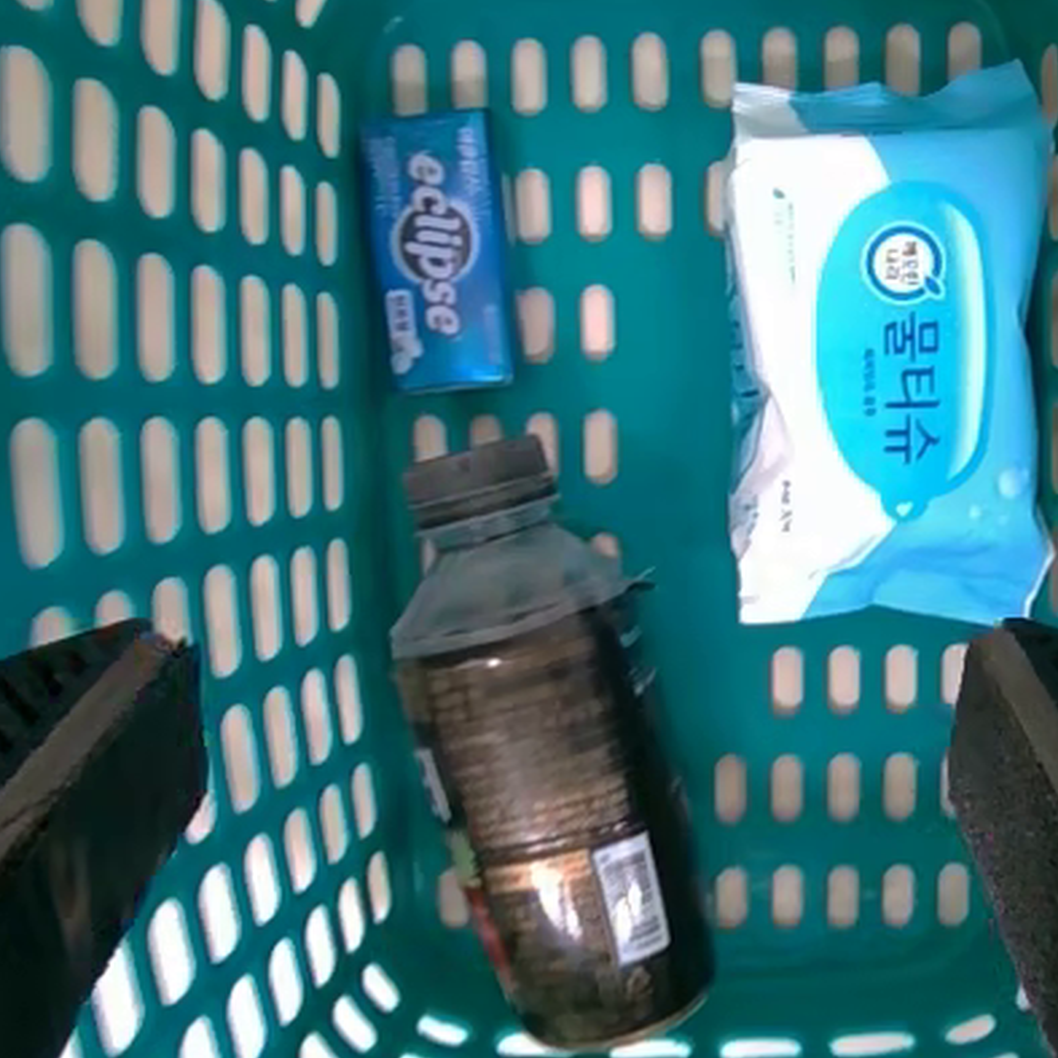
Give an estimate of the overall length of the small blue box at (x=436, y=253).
Approx. 7.7 cm.
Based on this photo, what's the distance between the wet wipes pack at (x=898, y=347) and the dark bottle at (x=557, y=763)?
Approx. 13.7 cm.
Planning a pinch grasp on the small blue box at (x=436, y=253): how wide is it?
Approx. 3.9 cm.
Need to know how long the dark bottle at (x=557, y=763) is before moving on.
Approx. 16.3 cm.
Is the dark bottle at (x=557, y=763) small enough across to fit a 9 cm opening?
Yep.
